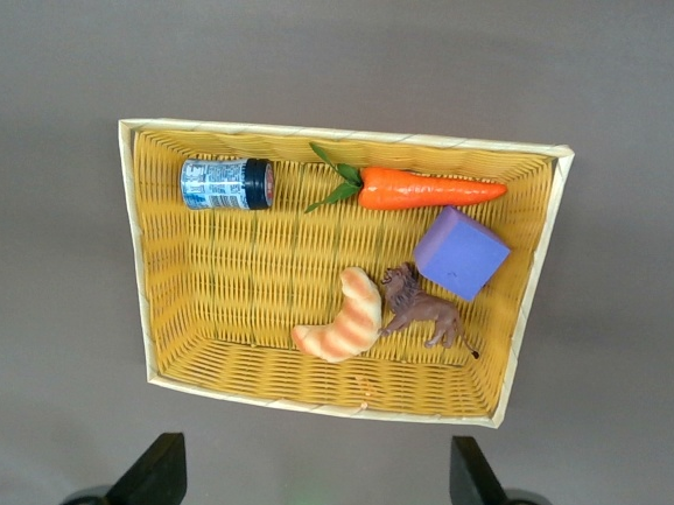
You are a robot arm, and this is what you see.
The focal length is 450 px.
the yellow basket at (140, 257) left/right of gripper: Left
EE-frame vertical error the yellow basket at (140, 257): Up by 5.1 centimeters
the yellow basket at (140, 257) along-axis offset from the gripper tips: 28.2 centimeters
